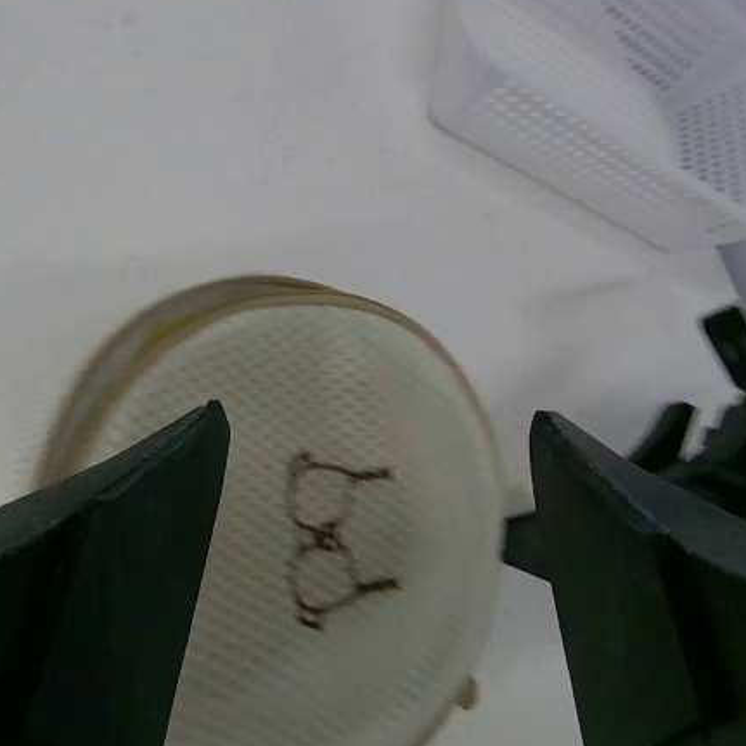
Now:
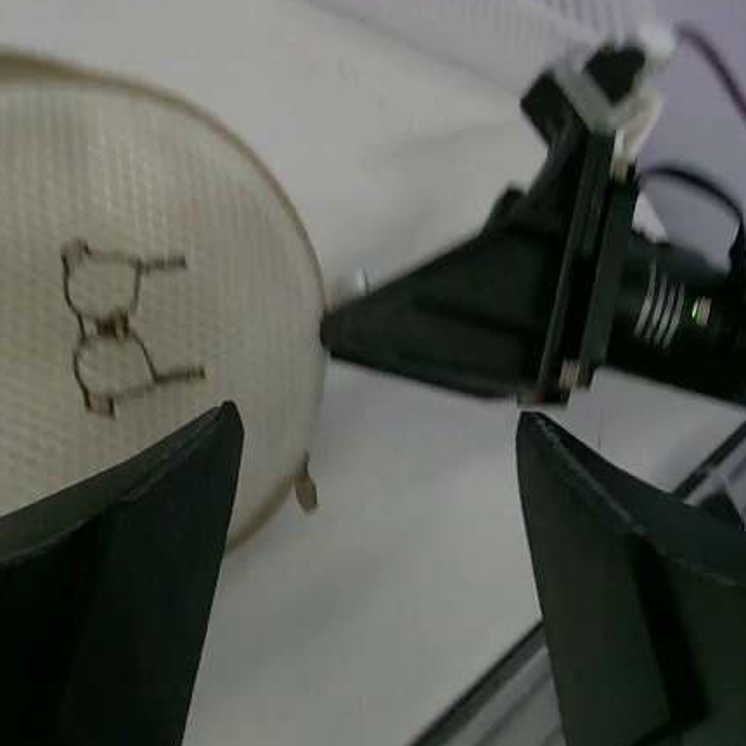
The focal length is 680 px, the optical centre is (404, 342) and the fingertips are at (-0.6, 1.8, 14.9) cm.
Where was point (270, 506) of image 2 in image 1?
[439, 716]
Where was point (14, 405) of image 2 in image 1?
[238, 616]
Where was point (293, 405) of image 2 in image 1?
[469, 614]
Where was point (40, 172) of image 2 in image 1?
[279, 384]
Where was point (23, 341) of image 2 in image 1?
[249, 552]
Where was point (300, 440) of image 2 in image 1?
[471, 650]
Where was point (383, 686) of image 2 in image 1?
out of view
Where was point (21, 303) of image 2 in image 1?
[251, 513]
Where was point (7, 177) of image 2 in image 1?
[252, 389]
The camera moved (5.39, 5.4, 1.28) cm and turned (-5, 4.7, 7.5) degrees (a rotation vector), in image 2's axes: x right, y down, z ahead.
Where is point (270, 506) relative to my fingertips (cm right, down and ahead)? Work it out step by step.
In image 1: (439, 716)
Lens distortion: small
Corrected for the turn = (439, 716) rotated by (5, -4.7, -7.5) degrees = (426, 637)
Parallax in x = 426 − 270 = 156 px
Pixels from centre = 426 − 404 = 22 px
Depth = (focal length × move right − pixels from centre × move ahead) ÷ parallax = (680 × 5.39 − 22 × 1.28) ÷ 156 = (3665.2 − 28.16) ÷ 156 = 3637.04 ÷ 156 = 23.3 cm
Right of the camera = (x − centre x) × depth ÷ focal length = (270 − 404) × 23.3 ÷ 680 = -4.6 cm
Down from the camera = (y − centre y) × depth ÷ focal length = (506 − 342) × 23.3 ÷ 680 = 5.6 cm
From the fingertips = (right, down, depth) − fingertips = (-4.6, 5.6, 23.3) − (-0.6, 1.8, 14.9) = (-4.0, 3.8, 8.4) cm
Is that point where the fingertips would close? no
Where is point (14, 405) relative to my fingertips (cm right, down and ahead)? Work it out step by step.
In image 1: (238, 616)
Lens distortion: small
Corrected for the turn = (238, 616) rotated by (5, -4.7, -7.5) degrees = (217, 577)
Parallax in x = 217 − 14 = 203 px
Pixels from centre = 217 − 404 = -187 px
Depth = (focal length × move right − pixels from centre × move ahead) ÷ parallax = (680 × 5.39 − (-187) × 1.28) ÷ 203 = (3665.2 − (-239.36)) ÷ 203 = 3904.56 ÷ 203 = 19.2 cm
Right of the camera = (x − centre x) × depth ÷ focal length = (14 − 404) × 19.2 ÷ 680 = -11.0 cm
Down from the camera = (y − centre y) × depth ÷ focal length = (405 − 342) × 19.2 ÷ 680 = 1.8 cm
From the fingertips = (right, down, depth) − fingertips = (-11.0, 1.8, 19.2) − (-0.6, 1.8, 14.9) = (-10.4, 0.0, 4.3) cm
Is that point where the fingertips would close? no
